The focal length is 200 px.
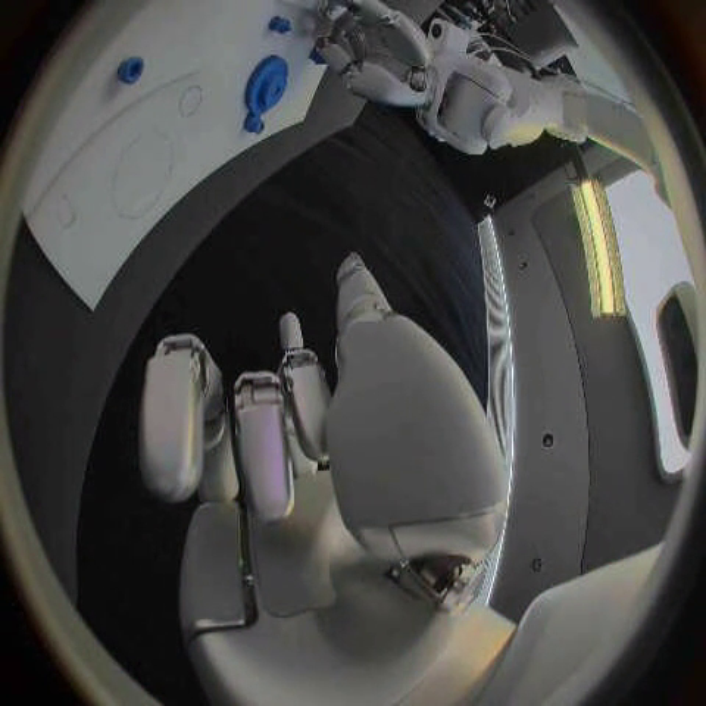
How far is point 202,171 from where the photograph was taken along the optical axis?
15.0 cm
